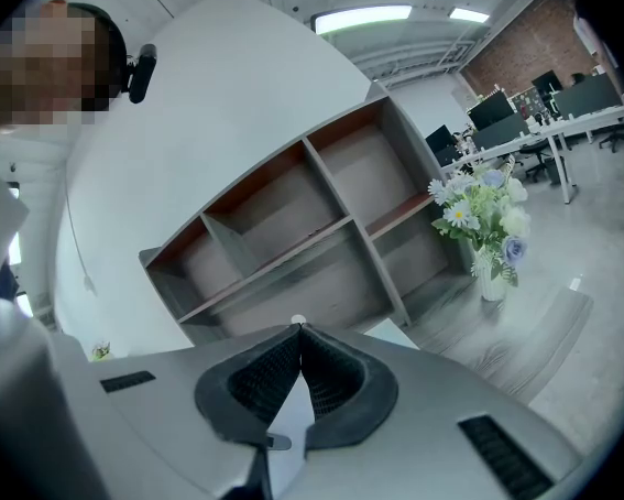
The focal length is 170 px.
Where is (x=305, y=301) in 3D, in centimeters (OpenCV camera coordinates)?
(-2.1, 16.9, 53.5)

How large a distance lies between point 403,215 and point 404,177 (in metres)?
0.195

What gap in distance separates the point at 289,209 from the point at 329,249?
6.68 inches

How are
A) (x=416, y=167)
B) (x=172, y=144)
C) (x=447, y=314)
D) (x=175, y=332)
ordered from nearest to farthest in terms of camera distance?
(x=447, y=314), (x=416, y=167), (x=172, y=144), (x=175, y=332)

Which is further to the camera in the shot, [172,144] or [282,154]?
[172,144]

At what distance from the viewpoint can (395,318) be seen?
45.5 cm

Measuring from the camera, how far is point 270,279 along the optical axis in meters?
0.523

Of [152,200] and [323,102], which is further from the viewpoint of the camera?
[152,200]

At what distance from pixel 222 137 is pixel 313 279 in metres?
0.565

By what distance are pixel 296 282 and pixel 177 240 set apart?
390 millimetres

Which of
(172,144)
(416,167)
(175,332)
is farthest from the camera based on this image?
(175,332)

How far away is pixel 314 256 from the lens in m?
0.504

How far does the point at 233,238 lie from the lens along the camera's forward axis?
1.478ft

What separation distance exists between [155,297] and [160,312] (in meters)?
0.072

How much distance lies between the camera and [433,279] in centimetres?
50.1

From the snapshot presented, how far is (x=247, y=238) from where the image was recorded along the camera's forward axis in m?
0.507

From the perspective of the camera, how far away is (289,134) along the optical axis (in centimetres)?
44.7

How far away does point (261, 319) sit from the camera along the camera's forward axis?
0.554 meters

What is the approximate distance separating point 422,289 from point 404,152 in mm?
434

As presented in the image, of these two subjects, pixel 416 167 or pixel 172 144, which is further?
pixel 172 144

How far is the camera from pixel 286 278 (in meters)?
0.522

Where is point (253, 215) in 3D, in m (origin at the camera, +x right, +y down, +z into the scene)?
(-0.182, -0.108, 0.495)

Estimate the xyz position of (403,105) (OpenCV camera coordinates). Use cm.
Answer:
(195.5, -300.7, 255.4)
